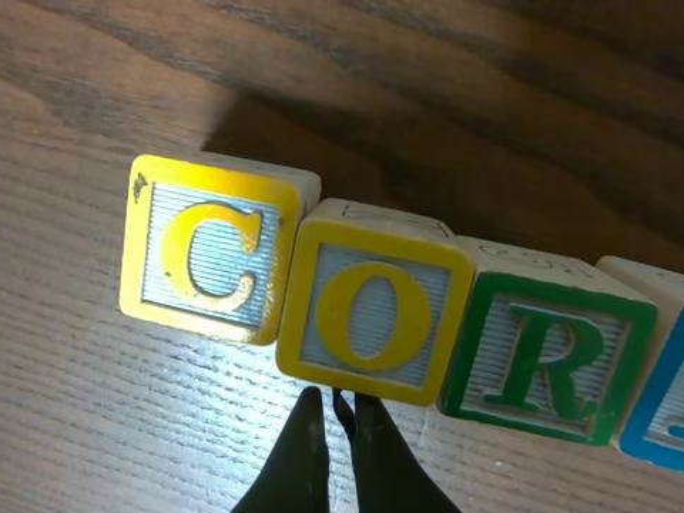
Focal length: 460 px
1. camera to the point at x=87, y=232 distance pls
4.4 inches
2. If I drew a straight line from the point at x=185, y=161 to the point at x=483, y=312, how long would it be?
2.2 inches
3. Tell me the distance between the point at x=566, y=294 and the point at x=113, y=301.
4.0 inches
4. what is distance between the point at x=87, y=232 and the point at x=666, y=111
5.2 inches
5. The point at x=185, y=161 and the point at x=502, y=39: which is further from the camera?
the point at x=502, y=39
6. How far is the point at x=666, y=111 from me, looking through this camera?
3.8 inches
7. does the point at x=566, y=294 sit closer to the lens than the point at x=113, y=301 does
yes
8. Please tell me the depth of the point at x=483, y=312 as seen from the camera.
3.0 inches
